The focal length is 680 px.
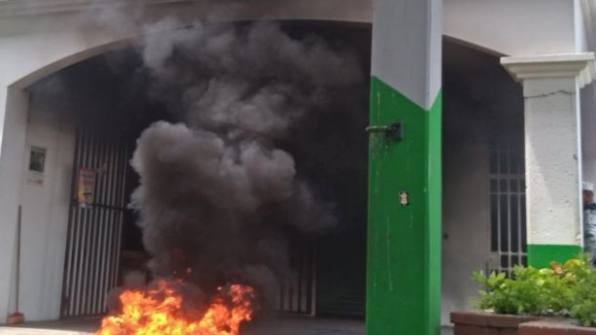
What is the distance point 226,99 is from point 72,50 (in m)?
2.50

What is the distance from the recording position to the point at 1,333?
25.1 feet

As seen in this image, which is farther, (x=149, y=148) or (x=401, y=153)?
(x=149, y=148)

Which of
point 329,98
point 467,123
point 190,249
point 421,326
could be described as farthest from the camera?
point 467,123

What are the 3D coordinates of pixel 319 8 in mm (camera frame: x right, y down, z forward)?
(238, -1747, 7502)

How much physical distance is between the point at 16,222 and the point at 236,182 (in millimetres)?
3868

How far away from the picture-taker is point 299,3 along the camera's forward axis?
7.58 m

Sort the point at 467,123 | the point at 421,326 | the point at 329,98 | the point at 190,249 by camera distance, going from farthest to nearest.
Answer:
1. the point at 467,123
2. the point at 329,98
3. the point at 190,249
4. the point at 421,326

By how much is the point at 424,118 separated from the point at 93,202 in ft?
22.1

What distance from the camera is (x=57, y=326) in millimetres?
8686

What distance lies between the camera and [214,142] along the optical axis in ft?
21.5

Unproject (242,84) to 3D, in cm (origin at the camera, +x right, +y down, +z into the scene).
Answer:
(-61, -90, 742)

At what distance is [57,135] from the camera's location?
31.3 feet

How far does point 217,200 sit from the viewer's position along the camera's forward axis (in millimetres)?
6507

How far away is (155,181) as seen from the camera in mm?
6547

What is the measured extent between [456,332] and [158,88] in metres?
4.85

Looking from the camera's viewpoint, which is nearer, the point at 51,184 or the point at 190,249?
the point at 190,249

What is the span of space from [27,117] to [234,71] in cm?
326

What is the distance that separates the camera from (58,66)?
8.59 meters

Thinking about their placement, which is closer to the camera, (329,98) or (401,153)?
(401,153)

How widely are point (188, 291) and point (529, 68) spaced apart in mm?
3820

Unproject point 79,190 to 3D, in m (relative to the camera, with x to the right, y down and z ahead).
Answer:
(-3.23, 0.34, 9.89)

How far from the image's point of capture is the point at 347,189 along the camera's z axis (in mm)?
9933
